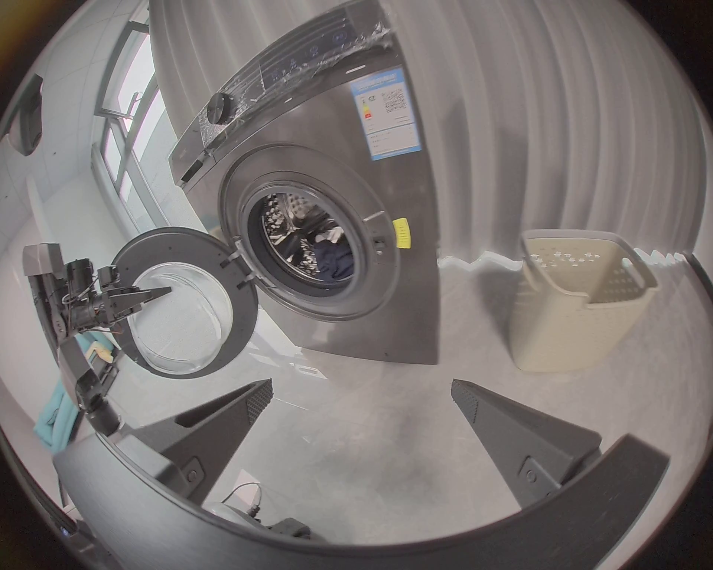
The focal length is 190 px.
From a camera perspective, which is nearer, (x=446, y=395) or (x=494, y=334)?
(x=446, y=395)

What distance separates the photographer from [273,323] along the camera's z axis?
1.004 metres

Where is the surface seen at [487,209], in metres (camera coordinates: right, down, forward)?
(0.571, -0.332, 0.724)

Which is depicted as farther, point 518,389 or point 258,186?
point 518,389

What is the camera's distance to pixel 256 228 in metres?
0.458

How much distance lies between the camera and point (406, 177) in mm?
247

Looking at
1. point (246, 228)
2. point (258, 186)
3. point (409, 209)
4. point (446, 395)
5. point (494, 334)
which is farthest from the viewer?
point (494, 334)

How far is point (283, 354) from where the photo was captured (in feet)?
2.677

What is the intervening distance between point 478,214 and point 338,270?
66.8 centimetres

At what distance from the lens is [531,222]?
648mm

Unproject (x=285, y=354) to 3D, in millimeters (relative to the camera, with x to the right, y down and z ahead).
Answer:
(-327, 318, 813)

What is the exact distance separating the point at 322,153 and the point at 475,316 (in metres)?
0.728

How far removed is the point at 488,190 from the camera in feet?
2.203

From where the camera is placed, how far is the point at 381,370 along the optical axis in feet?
2.073

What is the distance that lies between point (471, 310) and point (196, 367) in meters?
0.953

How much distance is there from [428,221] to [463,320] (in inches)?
21.55

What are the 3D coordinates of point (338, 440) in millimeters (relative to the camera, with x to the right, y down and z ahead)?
(-59, 473, 480)

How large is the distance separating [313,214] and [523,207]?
865 mm

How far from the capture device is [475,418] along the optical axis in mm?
73

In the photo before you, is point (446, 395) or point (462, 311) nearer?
point (446, 395)

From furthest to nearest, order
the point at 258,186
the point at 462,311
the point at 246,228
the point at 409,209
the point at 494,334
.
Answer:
the point at 462,311 > the point at 494,334 > the point at 246,228 > the point at 258,186 > the point at 409,209

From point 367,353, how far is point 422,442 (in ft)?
1.061

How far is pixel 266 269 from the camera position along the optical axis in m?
0.506
